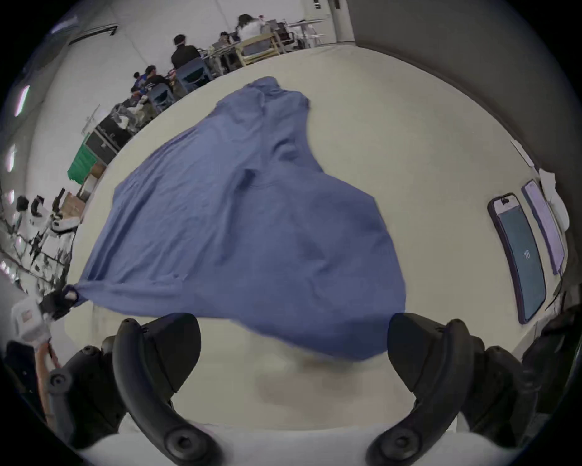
Question: Give the 3D distance separating the spot at (x=321, y=131) and the spot at (x=190, y=120). (Unit: centimeters) Answer in a sentence.
Answer: Taking depth into account, the spot at (x=321, y=131) and the spot at (x=190, y=120) are 50.9 centimetres apart.

Question: the spot at (x=190, y=120) or the spot at (x=360, y=129) nearer to camera
Answer in a sentence.
Answer: Between the spot at (x=190, y=120) and the spot at (x=360, y=129), the one closer to the camera is the spot at (x=360, y=129).

Question: How much distance separates the camera from the spot at (x=170, y=104)? (Unit: centimeters) Answer in a sentence.
Answer: The image puts the spot at (x=170, y=104) at a depth of 251.2 centimetres.

Question: Ranking the spot at (x=305, y=84) and the spot at (x=321, y=131) by distance from the camera, which comes out farther? Answer in a sentence.
Answer: Of the two, the spot at (x=305, y=84) and the spot at (x=321, y=131), the farther is the spot at (x=305, y=84).

